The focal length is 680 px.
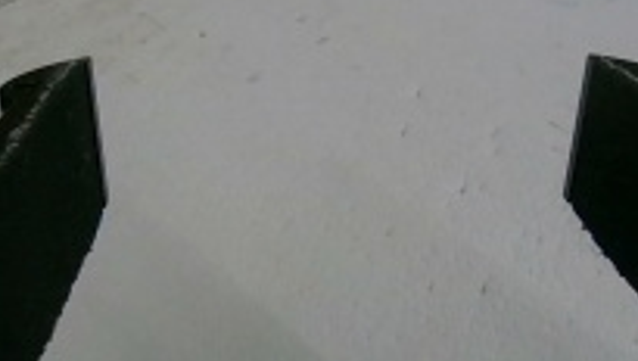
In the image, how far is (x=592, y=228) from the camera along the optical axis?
0.11m

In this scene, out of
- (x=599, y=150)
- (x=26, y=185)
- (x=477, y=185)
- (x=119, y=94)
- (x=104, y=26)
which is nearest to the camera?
(x=26, y=185)

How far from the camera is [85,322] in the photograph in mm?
168

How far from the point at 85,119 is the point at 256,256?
3.33 inches

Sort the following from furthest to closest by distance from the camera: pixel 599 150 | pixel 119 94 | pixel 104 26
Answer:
pixel 104 26, pixel 119 94, pixel 599 150

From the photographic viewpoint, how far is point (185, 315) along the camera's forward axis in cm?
17.0

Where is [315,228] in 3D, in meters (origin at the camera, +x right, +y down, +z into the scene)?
(-0.001, 0.013, 0.189)

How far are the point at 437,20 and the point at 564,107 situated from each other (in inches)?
2.31

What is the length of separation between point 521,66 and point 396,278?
10.1 centimetres

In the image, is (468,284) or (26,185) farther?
(468,284)

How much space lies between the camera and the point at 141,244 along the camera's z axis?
7.24 inches

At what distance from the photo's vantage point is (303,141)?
0.21 metres

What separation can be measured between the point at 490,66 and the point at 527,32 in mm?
26

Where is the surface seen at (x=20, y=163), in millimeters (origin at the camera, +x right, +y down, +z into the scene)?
(-36, -2, 80)

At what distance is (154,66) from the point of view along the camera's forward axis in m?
0.23

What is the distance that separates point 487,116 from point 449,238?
5.2 centimetres

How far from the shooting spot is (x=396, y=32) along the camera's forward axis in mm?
249

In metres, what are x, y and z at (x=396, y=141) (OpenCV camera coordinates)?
(0.024, -0.012, 0.212)

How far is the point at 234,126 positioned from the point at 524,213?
0.298 feet

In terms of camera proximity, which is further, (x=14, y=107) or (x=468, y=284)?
(x=468, y=284)

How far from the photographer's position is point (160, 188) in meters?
0.20

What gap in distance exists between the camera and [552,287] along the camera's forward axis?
0.18m

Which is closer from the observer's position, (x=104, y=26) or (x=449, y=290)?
(x=449, y=290)
